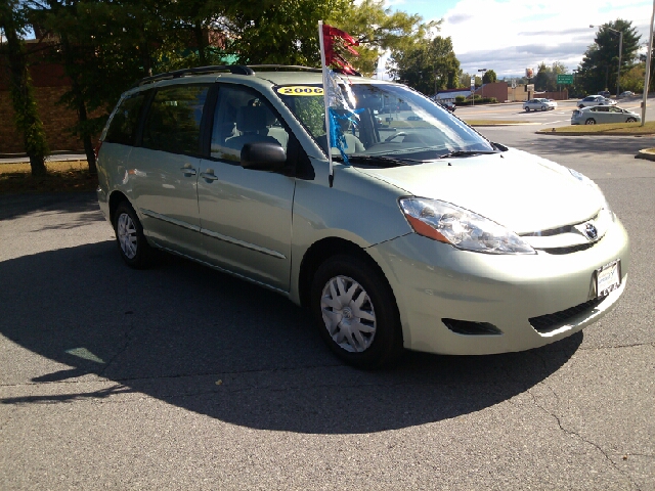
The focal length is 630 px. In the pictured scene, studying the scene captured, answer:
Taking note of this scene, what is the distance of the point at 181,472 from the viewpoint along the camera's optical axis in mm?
3018

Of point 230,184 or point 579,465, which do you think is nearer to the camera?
point 579,465

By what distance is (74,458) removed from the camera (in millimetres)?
3170

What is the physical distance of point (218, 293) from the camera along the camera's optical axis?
5773mm

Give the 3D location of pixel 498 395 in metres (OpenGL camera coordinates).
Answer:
(0.99, -0.86, -3.66)

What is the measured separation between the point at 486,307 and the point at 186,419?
5.79ft

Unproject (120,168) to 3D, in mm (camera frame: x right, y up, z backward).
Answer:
(-2105, 785, -6441)

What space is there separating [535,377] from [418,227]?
1.19 m

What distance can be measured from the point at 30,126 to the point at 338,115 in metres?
12.7

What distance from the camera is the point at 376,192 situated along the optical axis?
383cm

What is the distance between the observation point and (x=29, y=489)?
2.94 metres

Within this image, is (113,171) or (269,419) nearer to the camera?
(269,419)

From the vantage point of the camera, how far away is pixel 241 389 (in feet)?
12.7

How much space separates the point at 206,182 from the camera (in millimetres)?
5082

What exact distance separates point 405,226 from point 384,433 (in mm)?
1151

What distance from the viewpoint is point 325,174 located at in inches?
163

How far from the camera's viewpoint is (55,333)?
490cm

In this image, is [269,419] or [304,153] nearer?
[269,419]

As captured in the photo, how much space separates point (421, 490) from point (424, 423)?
0.60 metres

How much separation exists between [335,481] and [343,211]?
5.48ft

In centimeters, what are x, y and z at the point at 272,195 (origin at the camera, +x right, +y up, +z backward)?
(-39, 35, -446)

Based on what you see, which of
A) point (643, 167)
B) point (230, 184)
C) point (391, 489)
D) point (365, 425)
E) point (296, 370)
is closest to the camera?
point (391, 489)

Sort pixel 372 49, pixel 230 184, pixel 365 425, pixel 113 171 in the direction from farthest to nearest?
pixel 372 49
pixel 113 171
pixel 230 184
pixel 365 425
